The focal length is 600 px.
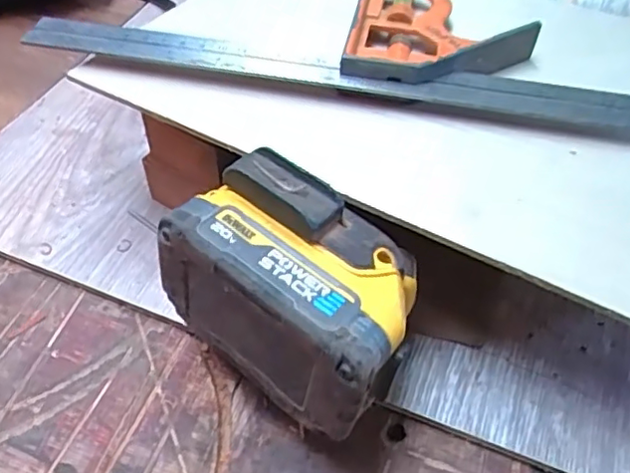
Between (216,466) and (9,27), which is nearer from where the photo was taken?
(216,466)

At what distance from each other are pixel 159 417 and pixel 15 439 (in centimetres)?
6.6

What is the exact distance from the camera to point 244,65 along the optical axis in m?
0.283

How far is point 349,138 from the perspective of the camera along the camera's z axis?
29.7cm

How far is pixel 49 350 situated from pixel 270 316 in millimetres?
149

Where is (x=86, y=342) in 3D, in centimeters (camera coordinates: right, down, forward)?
(-11.7, 5.4, 30.3)

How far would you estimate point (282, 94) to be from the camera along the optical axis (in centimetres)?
28.7

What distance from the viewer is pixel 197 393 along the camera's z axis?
0.943 feet

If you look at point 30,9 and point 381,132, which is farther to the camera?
point 30,9

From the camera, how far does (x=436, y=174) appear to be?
0.311m

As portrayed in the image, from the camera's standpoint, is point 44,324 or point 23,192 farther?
point 23,192

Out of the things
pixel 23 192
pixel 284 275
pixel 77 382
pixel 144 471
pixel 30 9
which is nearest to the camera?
pixel 284 275

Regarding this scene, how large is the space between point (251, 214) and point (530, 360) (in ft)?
0.500

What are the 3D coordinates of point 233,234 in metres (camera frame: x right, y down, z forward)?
(-0.031, -0.001, 0.230)

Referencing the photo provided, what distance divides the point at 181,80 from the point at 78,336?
0.140 metres

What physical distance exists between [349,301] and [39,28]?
0.709ft

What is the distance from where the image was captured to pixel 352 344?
204 millimetres

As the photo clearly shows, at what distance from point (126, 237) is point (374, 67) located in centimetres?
16.6

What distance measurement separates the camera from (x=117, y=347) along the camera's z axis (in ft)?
0.991

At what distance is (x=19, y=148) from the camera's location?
384 millimetres

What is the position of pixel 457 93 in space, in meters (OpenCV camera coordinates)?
(0.065, -0.065, 0.279)

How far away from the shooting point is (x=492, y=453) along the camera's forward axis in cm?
27.0

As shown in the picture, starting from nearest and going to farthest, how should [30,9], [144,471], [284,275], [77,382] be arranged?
[284,275] < [144,471] < [77,382] < [30,9]
